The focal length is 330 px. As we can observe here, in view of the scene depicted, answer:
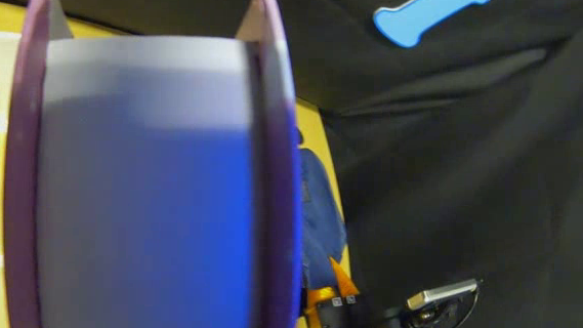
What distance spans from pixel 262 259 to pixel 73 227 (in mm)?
42

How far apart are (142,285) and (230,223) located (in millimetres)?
24

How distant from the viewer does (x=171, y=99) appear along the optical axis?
0.07m

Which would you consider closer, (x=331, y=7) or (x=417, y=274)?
(x=331, y=7)

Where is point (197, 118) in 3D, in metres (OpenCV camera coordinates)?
(-0.020, -0.011, 0.068)

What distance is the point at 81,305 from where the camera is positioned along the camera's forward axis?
5.2 centimetres

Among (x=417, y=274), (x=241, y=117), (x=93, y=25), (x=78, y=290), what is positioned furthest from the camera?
(x=417, y=274)

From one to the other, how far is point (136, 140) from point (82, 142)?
0.039 ft

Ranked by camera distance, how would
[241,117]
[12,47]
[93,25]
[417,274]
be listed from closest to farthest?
[241,117], [12,47], [93,25], [417,274]

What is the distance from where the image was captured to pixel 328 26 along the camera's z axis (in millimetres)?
561

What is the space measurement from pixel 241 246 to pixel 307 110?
906 millimetres

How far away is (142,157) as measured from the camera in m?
0.06

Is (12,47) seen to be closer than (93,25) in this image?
Yes

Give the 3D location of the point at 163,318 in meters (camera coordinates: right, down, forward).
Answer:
(-0.024, 0.038, 0.059)

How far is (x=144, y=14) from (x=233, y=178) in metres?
0.54

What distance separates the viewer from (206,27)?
522 millimetres

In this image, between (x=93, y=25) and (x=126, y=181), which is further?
(x=93, y=25)

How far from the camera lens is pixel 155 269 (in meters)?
0.06

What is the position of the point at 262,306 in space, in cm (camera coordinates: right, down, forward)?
(-0.4, 3.6, 6.8)

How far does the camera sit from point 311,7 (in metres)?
0.51

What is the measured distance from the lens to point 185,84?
6.9cm

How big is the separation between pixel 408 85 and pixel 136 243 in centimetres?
85.5

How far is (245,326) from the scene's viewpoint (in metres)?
0.07
